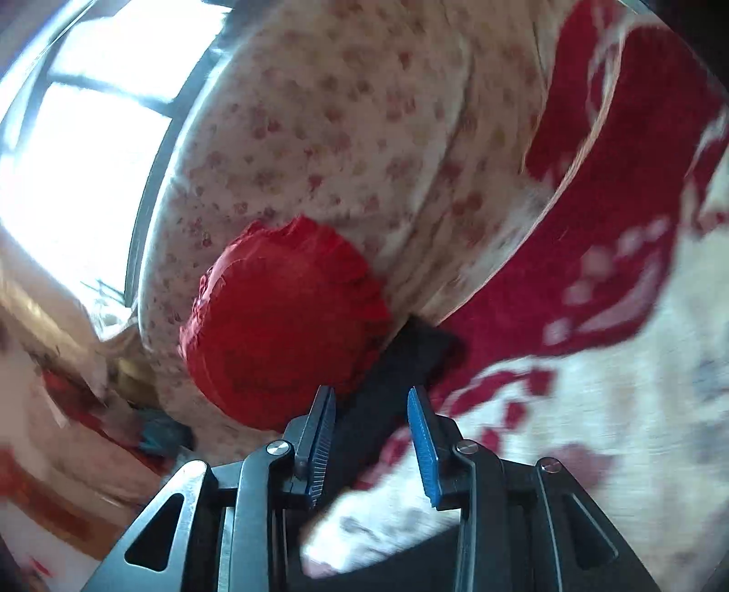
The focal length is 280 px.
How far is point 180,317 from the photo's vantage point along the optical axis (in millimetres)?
588

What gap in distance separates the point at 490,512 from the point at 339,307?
0.317 meters

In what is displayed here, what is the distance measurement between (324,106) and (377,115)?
89mm

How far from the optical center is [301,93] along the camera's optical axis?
326 mm

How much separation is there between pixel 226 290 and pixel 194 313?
107mm

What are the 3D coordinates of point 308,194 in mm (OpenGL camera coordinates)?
(-90, 199, -399)

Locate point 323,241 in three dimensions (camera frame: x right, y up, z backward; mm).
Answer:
(-54, 102, -342)

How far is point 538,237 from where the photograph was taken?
19.2cm

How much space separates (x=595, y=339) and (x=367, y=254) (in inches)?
12.10

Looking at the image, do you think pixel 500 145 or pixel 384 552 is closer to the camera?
pixel 384 552

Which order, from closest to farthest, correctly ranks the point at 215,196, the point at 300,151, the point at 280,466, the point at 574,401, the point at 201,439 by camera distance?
the point at 280,466 → the point at 574,401 → the point at 300,151 → the point at 215,196 → the point at 201,439

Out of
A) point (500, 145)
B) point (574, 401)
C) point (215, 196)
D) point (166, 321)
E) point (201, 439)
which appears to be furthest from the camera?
point (201, 439)

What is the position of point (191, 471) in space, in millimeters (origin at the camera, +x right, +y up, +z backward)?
(-50, -43, -61)

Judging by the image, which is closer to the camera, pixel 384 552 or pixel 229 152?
pixel 384 552

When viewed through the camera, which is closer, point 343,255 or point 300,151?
point 343,255

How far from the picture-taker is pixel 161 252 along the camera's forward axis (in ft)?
1.691

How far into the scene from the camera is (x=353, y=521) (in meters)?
0.207

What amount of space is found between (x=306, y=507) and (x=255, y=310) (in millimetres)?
318

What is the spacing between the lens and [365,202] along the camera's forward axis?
363 millimetres

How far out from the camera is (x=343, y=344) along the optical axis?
0.372 metres

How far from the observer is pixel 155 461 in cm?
84.0

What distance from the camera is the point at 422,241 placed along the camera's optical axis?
355mm

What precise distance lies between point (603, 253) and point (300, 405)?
41.4 cm
